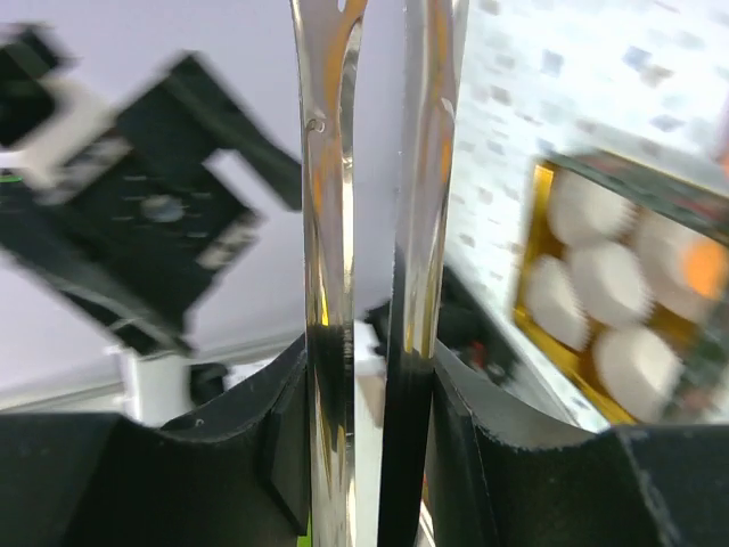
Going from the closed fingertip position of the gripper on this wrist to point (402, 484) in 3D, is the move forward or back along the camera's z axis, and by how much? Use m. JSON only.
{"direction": "back", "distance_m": 0.045}

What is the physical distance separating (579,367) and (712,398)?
11.1 centimetres

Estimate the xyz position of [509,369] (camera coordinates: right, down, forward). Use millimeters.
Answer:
(172, 113, 566)

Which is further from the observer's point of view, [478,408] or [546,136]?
[546,136]

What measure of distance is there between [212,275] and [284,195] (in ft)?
0.217

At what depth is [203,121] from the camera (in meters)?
0.244

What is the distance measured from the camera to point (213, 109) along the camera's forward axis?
237mm

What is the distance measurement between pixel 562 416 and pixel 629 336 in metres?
0.177

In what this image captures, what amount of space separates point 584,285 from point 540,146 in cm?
15.1

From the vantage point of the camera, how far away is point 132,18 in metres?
0.519

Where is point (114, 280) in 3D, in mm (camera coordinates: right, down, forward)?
(-122, 0, 209)

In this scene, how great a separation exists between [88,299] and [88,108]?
0.102 metres

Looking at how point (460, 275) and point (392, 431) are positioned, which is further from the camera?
point (460, 275)

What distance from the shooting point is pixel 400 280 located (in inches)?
3.85

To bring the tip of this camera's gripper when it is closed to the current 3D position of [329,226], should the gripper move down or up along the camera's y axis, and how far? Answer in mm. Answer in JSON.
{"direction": "up", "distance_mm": 30}

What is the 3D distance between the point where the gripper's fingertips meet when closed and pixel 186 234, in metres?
0.155

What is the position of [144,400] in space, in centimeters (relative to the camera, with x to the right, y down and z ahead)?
(-24.2, 12.7, 46.9)

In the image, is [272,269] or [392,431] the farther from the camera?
[272,269]

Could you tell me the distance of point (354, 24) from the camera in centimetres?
9.2

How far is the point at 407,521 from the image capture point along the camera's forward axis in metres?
0.103

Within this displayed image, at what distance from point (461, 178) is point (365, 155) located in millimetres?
207

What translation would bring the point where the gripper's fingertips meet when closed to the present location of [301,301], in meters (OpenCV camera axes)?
(-0.142, 0.024, 0.743)

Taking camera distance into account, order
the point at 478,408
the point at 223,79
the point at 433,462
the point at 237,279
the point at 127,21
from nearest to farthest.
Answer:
the point at 478,408 → the point at 433,462 → the point at 127,21 → the point at 223,79 → the point at 237,279

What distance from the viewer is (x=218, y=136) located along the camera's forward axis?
249mm

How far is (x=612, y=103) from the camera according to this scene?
34.6cm

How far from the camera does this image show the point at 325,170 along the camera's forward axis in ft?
0.324

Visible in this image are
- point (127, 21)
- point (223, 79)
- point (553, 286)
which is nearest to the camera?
point (553, 286)
